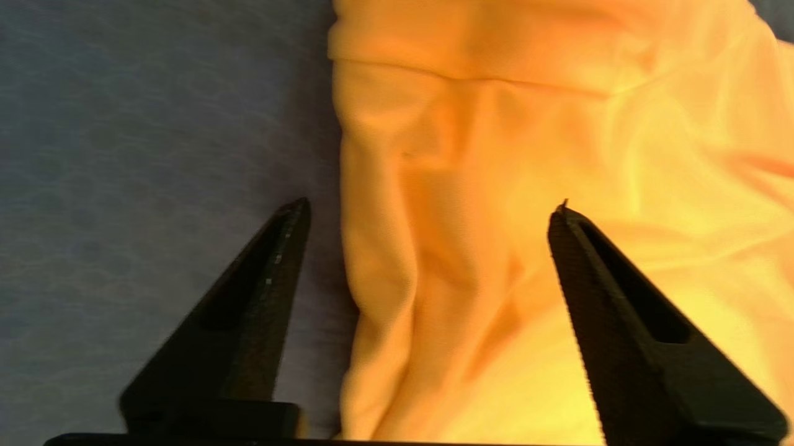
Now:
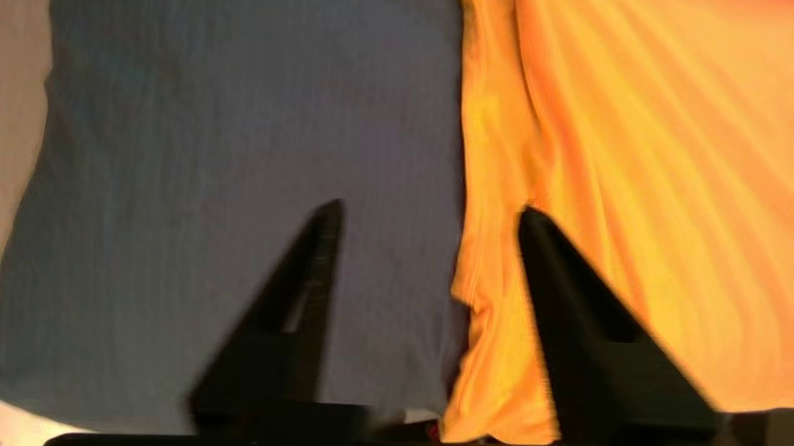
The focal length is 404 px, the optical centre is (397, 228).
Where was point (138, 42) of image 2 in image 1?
out of view
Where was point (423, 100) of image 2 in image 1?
[68, 213]
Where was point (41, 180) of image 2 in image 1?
out of view
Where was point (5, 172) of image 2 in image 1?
out of view
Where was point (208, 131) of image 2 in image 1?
out of view
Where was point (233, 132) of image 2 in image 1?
out of view
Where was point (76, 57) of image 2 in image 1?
out of view
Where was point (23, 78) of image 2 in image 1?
out of view
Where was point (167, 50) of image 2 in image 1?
out of view
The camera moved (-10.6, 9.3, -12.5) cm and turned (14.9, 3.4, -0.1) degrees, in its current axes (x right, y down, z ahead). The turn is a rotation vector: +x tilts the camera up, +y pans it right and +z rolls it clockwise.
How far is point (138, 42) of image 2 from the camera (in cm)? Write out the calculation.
Same point in image 1: out of view, so can't triangulate
Estimated depth ~ 17.9 cm
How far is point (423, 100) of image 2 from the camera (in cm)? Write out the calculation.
Same point in image 1: (68, 213)
Lens distortion: small
With the camera's turn undone = (68, 213) rotated by (-14.9, -3.4, 0.1) degrees = (17, 321)
Shift in x = 17 - 423 = -406 px
Pixels from centre = 17 - 397 = -380 px
Depth = (focal length * move right - pixels from centre * move ahead) / shift = (404 * (-10.6) - (-380) * (-12.5)) / (-406) = (-4282.4 - 4750) / (-406) = -9032.4 / (-406) = 22.2 cm
